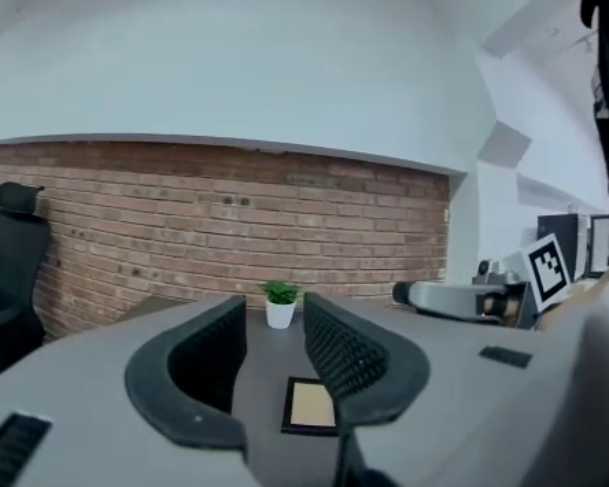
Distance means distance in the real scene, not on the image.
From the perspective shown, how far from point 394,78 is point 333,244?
838mm

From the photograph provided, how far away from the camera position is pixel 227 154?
78.0 centimetres

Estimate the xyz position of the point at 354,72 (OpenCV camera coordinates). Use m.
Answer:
(0.247, -0.741, 0.715)

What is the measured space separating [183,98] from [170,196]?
0.419 m

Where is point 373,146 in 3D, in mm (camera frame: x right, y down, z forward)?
(290, -383, 763)

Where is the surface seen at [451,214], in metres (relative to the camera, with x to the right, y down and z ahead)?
(0.808, -0.125, 1.022)

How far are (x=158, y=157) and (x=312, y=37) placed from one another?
2.975ft

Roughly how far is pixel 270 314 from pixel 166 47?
1.231m

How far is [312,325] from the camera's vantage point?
11.6cm

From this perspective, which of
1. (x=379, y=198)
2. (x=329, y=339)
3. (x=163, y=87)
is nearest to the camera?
(x=329, y=339)

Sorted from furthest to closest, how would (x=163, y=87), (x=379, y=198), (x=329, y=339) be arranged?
(x=379, y=198)
(x=163, y=87)
(x=329, y=339)

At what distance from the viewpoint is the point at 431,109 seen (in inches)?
31.76

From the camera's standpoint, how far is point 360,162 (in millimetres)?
901

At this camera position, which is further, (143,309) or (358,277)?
(358,277)

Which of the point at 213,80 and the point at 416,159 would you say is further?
the point at 416,159

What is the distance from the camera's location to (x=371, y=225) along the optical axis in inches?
37.11

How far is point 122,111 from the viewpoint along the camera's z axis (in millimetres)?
542

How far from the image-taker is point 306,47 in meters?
0.661

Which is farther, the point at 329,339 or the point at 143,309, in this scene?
the point at 143,309

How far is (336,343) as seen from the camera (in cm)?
9.7

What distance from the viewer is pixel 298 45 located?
2.145ft

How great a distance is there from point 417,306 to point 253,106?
0.798 m

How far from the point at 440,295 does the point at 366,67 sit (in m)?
1.012
